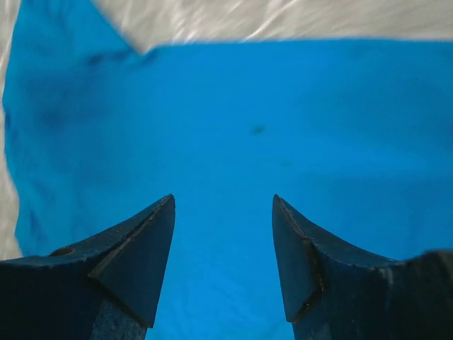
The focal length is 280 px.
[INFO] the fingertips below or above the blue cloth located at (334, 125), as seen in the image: below
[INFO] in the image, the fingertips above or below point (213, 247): above
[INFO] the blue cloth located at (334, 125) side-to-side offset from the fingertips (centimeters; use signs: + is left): -10.4
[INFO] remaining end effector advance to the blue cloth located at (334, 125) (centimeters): 12.4
